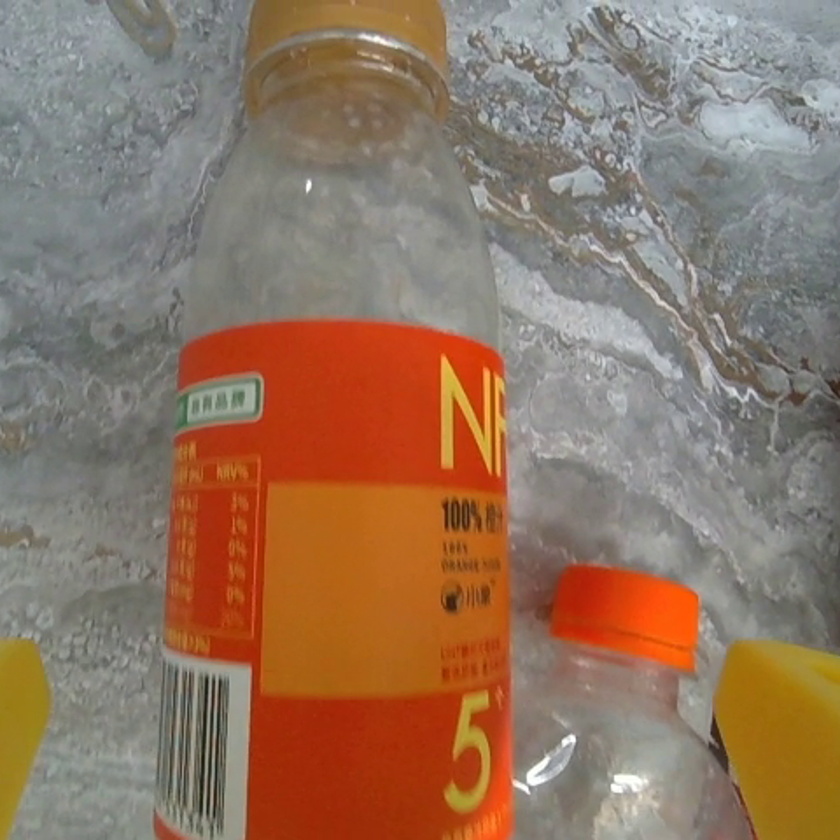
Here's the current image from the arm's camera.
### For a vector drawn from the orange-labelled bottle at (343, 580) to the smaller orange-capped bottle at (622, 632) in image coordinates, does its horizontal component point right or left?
right

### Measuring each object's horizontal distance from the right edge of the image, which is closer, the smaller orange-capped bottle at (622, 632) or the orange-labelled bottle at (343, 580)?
the smaller orange-capped bottle

